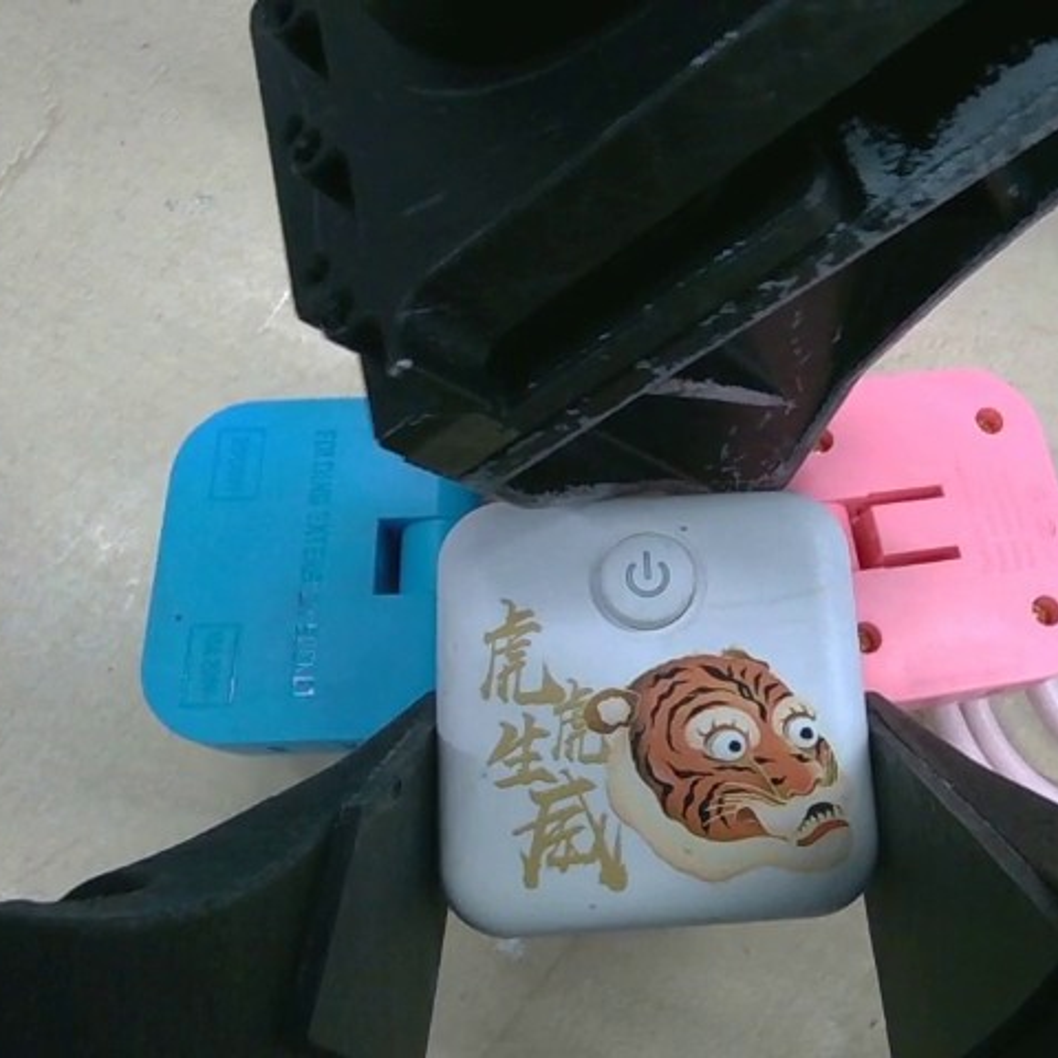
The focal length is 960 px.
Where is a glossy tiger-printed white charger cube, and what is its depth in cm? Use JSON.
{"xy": [657, 799], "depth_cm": 11.8}
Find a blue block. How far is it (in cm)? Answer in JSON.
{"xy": [287, 651], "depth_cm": 16.2}
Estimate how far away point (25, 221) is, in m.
0.22
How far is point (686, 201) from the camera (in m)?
0.07
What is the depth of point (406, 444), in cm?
8.4
